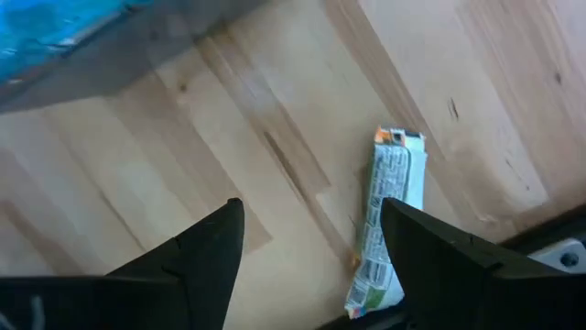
what is distance between pixel 192,173 and the white-green bar near 390,180
Answer: 0.135 m
How far from the camera would you say pixel 323,59 is?
Answer: 0.187 m
Give me the range from the camera to pixel 537,159.
Answer: 0.188 m
Please tell me the depth of the white-green bar near 390,180 as seen from the camera.
Answer: 0.176 m
What's the depth of pixel 166,16 in this frame?
Answer: 0.189 m
how far away is pixel 563,232 from the camera in this shot
Answer: 0.184 m
Is the gap between the camera and pixel 559,113 smaller than 0.4 m? (Y/N)
Answer: Y
